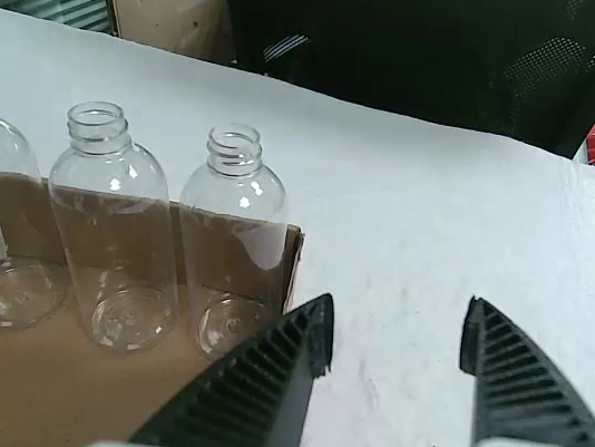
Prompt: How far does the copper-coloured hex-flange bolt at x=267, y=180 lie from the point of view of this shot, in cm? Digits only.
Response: Copper-coloured hex-flange bolt not found.

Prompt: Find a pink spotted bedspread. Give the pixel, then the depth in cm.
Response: No pink spotted bedspread in view.

